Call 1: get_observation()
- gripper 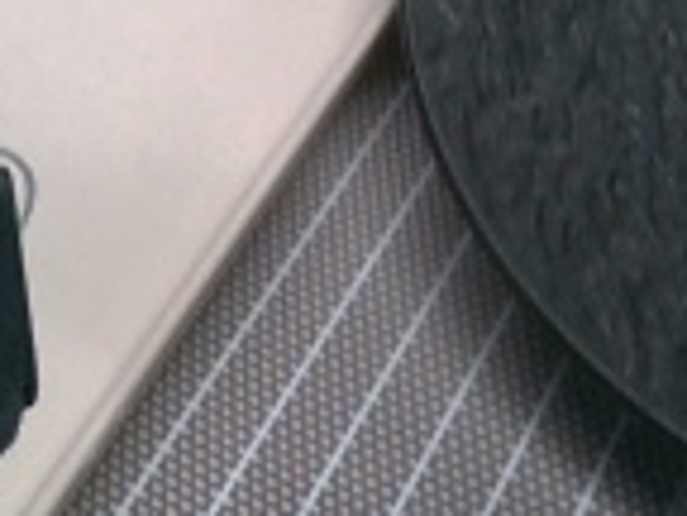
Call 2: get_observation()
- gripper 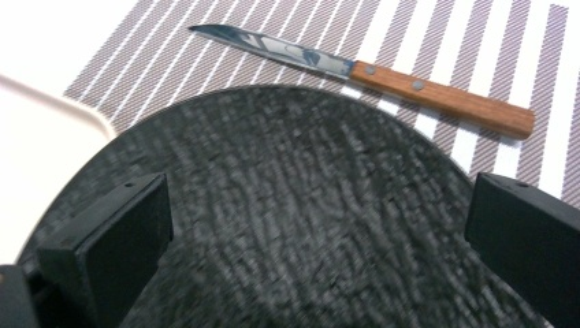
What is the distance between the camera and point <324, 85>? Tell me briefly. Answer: Around 17.4 cm.
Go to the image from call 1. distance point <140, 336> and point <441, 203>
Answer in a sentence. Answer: The distance is about 5.8 cm.
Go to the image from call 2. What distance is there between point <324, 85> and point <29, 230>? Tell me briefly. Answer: Straight line: 17.3 cm.
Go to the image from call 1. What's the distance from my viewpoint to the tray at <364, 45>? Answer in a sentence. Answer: I'd estimate 19.2 cm.
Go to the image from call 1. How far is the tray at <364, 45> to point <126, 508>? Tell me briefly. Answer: About 9.0 cm, straight-line.
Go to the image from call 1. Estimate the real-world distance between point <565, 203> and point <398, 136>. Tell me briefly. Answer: Looks like 4.2 cm.
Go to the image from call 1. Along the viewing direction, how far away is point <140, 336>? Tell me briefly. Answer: Looks like 17.9 cm.
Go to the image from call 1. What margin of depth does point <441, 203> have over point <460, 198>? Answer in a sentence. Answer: Point <441, 203> sits 2.7 cm further back.
